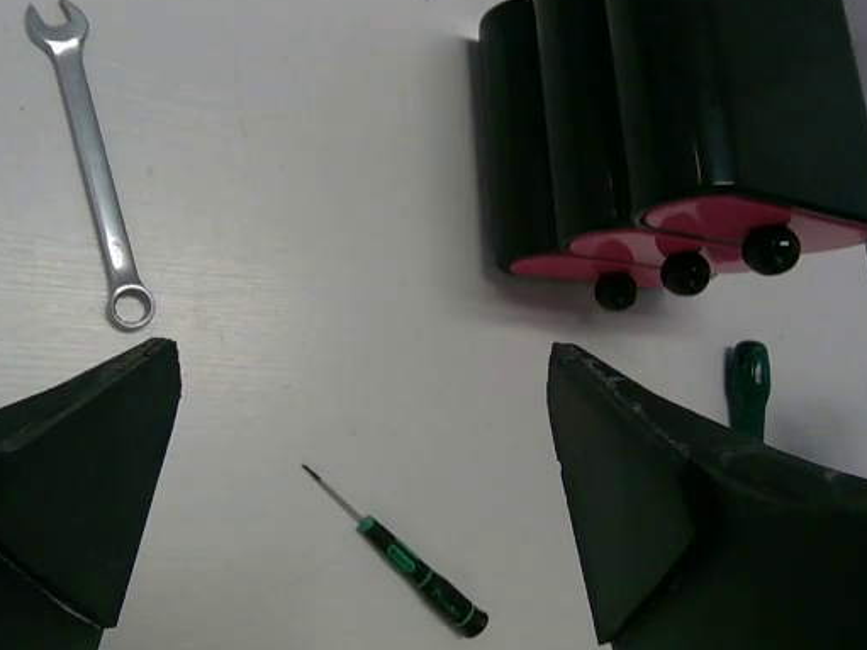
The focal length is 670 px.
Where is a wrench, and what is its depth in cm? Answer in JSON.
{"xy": [63, 43], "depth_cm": 36.4}
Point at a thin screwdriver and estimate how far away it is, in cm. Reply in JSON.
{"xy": [443, 596], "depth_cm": 38.9}
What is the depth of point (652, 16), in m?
0.361
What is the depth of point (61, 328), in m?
0.335
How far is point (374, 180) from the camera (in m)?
0.446
